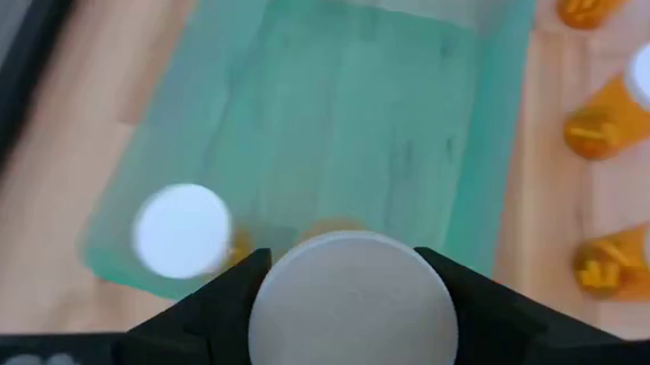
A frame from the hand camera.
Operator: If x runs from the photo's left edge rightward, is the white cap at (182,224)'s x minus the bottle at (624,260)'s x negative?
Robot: Yes.
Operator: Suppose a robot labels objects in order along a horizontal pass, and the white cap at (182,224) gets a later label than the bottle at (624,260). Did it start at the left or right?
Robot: Right.
